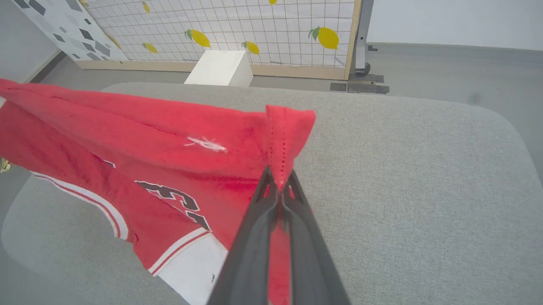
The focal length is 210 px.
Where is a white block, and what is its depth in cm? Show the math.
Pixel: (221, 69)
Edge pixels: (194, 66), (250, 69)
Apparent size = sqrt((250 - 194)^2 + (69 - 66)^2) = 56 px
True size ≈ 26.3 cm
Depth = focal length * true size / apparent size = 210 * 26.3 / 56 = 98.6 cm
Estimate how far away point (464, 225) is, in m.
0.294
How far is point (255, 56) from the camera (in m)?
0.979
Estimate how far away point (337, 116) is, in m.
0.424
